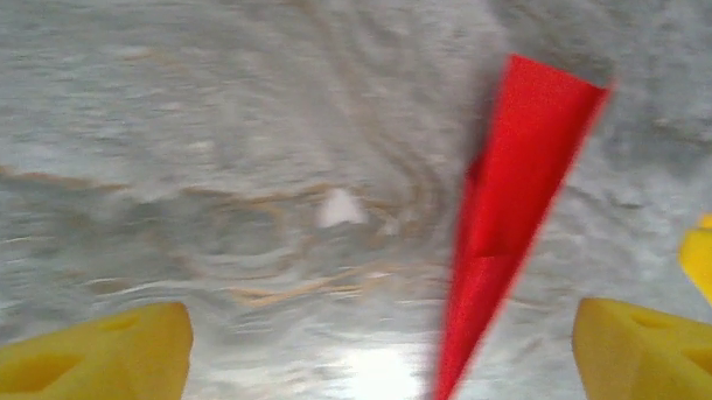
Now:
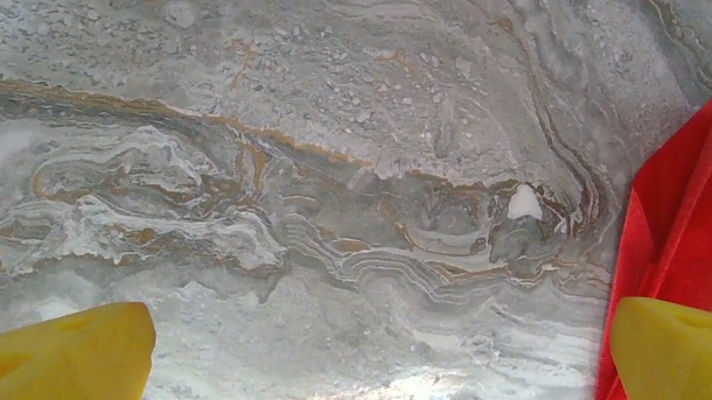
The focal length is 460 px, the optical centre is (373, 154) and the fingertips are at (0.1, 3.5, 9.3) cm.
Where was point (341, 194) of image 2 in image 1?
[88, 227]
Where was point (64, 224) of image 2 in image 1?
out of view
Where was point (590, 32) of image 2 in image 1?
[411, 6]
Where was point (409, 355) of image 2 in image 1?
[205, 398]
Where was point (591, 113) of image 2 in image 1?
[418, 99]
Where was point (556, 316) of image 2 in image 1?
[390, 326]
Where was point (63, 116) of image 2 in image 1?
out of view
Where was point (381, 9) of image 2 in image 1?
out of view
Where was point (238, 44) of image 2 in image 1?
out of view
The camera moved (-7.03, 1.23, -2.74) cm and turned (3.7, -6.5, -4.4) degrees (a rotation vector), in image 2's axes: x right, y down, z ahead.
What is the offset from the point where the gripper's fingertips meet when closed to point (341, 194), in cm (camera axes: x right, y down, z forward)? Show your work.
In image 1: (88, 227)
Lens distortion: small
Corrected for the turn = (88, 227) rotated by (-3.7, 6.5, 4.4) degrees = (148, 233)
Parallax in x = 148 - 341 = -193 px
Pixels from centre = 148 - 373 = -225 px
Depth = (focal length · move right - pixels from centre · move ahead) / parallax = (460 · (-7.03) - (-225) · (-2.74)) / (-193) = (-3233.8 - 616.5) / (-193) = -3850.3 / (-193) = 19.9 cm
Right of the camera = (x - centre x) · depth / focal length = (341 - 373) · 19.9 / 460 = -1.4 cm
Down from the camera = (y - centre y) · depth / focal length = (194 - 154) · 19.9 / 460 = 1.7 cm
From the fingertips = (right, down, depth) - fingertips = (-1.4, 1.7, 19.9) - (0.1, 3.5, 9.3) = (-1.5, -1.8, 10.6) cm
Would the fingertips close on that exact spot? no
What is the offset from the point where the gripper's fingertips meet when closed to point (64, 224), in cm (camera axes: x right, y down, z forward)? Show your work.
In image 1: out of view, so can't triangulate
Estimated depth ≈ 15.9 cm
Right of the camera = (x - centre x) · depth / focal length = (64 - 373) · 15.9 / 460 = -10.7 cm
Down from the camera = (y - centre y) · depth / focal length = (224 - 154) · 15.9 / 460 = 2.4 cm
From the fingertips = (right, down, depth) - fingertips = (-10.7, 2.4, 15.9) - (0.1, 3.5, 9.3) = (-10.8, -1.1, 6.6) cm
Would the fingertips close on that exact spot? no
